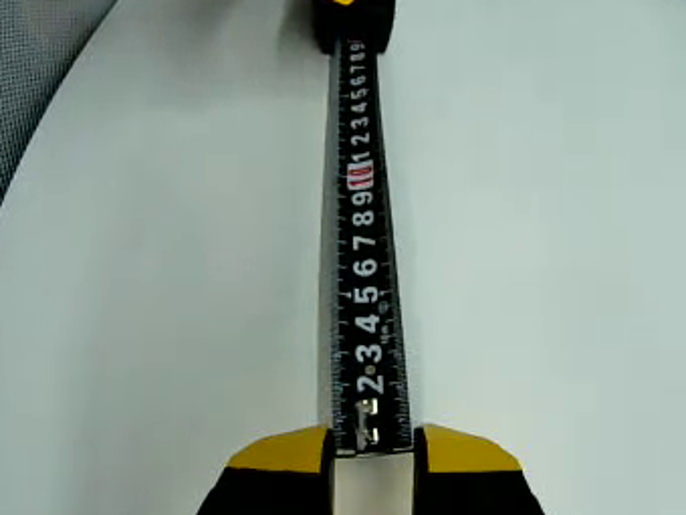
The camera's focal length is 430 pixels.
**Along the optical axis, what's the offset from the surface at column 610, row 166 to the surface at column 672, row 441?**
-56 millimetres

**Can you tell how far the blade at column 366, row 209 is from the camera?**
160 millimetres

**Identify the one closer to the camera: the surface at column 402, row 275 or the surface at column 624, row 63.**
The surface at column 402, row 275

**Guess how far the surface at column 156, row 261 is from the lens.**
170 millimetres

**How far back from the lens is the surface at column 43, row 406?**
143 millimetres

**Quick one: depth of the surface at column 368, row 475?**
132 millimetres

